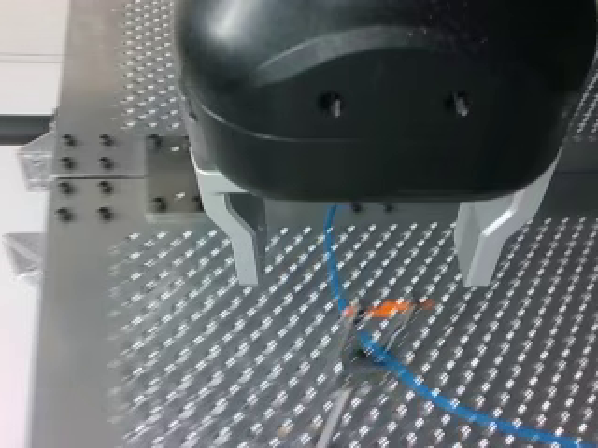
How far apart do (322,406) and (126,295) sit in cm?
16.1

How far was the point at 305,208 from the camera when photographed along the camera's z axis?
502mm

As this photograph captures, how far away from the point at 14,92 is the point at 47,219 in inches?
8.35

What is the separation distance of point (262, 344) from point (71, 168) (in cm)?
22.9

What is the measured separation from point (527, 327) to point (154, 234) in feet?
1.012

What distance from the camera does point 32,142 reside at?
1.738 feet

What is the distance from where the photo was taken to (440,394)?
0.396m

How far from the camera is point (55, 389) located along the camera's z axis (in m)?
0.361

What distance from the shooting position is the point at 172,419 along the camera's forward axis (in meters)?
0.359

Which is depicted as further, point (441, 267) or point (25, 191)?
point (25, 191)

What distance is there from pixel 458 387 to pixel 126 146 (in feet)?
1.146

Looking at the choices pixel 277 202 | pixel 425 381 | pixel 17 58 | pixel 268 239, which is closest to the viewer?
pixel 425 381

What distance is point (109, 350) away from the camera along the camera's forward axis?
0.384 metres

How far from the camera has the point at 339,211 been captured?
505 mm

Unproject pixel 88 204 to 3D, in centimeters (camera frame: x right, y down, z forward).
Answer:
(-16.9, -1.6, 46.7)

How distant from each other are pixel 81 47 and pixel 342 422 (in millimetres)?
473

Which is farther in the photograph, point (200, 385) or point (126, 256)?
point (126, 256)

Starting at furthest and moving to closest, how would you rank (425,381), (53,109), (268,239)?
1. (53,109)
2. (268,239)
3. (425,381)

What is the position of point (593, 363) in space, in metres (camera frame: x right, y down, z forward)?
(0.230, 0.109, 0.433)

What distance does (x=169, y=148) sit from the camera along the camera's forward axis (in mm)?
521

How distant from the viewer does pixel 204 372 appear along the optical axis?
38.2 centimetres

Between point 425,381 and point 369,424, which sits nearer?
point 369,424

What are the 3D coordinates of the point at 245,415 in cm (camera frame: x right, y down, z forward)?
(-3.4, 12.4, 36.6)
